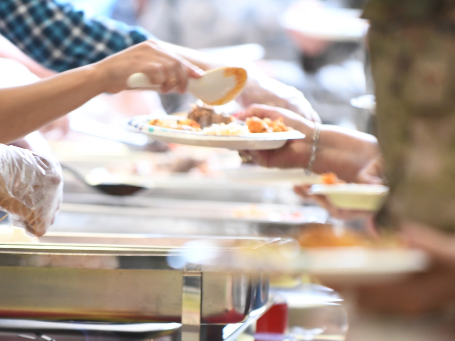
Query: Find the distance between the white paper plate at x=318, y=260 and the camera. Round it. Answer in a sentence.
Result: The camera is 3 feet from the white paper plate at x=318, y=260.
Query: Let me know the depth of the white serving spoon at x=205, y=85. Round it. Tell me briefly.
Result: 5 feet from the camera.
